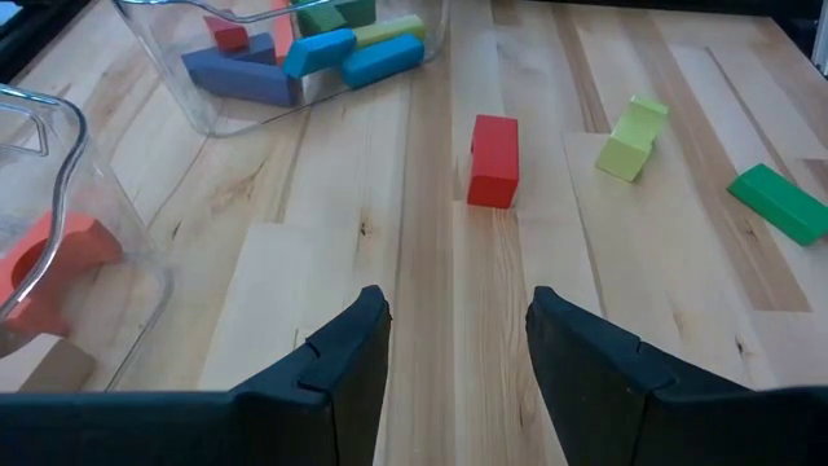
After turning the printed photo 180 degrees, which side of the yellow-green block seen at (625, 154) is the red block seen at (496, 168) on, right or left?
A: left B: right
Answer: B: right
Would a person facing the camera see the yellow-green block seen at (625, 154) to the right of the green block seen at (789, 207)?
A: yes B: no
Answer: A: yes
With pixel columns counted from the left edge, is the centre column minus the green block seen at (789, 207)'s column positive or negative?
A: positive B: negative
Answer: B: negative
